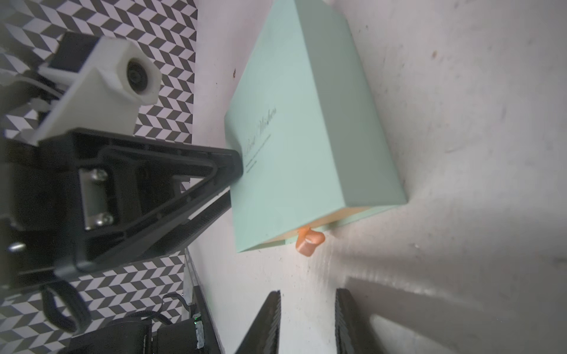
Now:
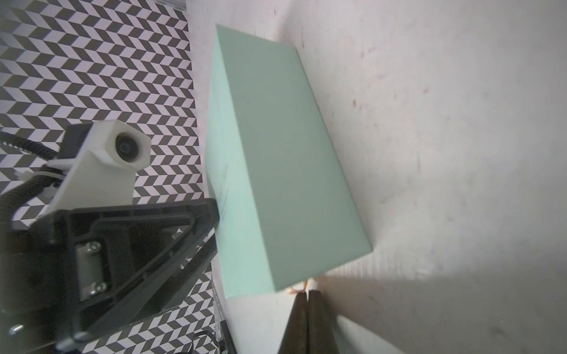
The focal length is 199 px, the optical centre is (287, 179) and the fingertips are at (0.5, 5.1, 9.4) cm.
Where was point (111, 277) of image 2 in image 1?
[118, 211]
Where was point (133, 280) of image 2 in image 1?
[147, 218]
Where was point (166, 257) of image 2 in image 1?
[183, 201]
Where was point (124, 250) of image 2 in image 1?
[131, 186]
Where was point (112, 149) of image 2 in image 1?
[123, 73]
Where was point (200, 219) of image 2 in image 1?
[224, 169]
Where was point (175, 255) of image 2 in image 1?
[193, 201]
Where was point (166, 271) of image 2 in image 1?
[179, 217]
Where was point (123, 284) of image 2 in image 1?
[134, 220]
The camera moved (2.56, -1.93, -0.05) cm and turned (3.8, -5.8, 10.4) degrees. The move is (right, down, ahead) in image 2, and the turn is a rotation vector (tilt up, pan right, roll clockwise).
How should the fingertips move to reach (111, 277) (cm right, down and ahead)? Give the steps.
Match in image 1: (118, 211)
Lens distortion: small
Without the rotation = (118, 211) rotated by (-3.8, 5.8, -10.4) degrees = (156, 248)
Parallax in x = 156 - 111 = 45 px
Pixels from centre = 156 - 287 = -131 px
Depth = (focal length * move right - pixels from centre * move ahead) / parallax = (199 * 2.56 - (-131) * (-0.05)) / 45 = (509.44 - 6.55) / 45 = 502.89 / 45 = 11.2 cm
Right of the camera ~ -10.0 cm
Down from the camera ~ 5.2 cm
From the fingertips = (right, down, depth) - fingertips = (-10.0, 5.2, 11.2) - (0.5, 5.1, 9.4) = (-10.5, 0.1, 1.8) cm
Would closing now pinch that exact spot? no
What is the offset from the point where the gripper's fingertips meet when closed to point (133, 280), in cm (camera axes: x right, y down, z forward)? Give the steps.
Match in image 1: (147, 218)
Lens distortion: small
Without the rotation = (147, 218) rotated by (-3.8, 5.8, -10.4) degrees = (183, 251)
Parallax in x = 183 - 133 = 50 px
Pixels from centre = 183 - 287 = -104 px
Depth = (focal length * move right - pixels from centre * move ahead) / parallax = (199 * 2.56 - (-104) * (-0.05)) / 50 = (509.44 - 5.2) / 50 = 504.24 / 50 = 10.1 cm
Right of the camera ~ -7.8 cm
Down from the camera ~ 4.8 cm
From the fingertips = (right, down, depth) - fingertips = (-7.8, 4.8, 10.1) - (0.5, 5.1, 9.4) = (-8.3, -0.3, 0.7) cm
Would closing now pinch that exact spot? no
